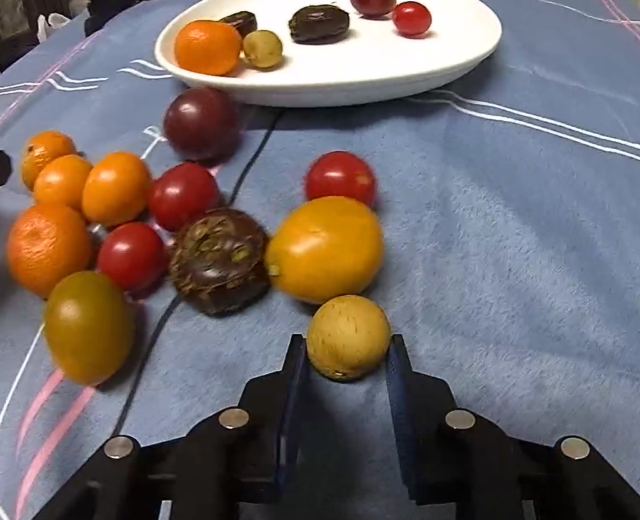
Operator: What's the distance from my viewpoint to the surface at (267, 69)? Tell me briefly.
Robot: Estimated at 238 mm.
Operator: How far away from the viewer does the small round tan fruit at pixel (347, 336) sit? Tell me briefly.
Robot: Depth: 106 mm.
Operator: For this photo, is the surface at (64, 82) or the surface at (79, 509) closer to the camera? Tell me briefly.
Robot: Should be the surface at (79, 509).
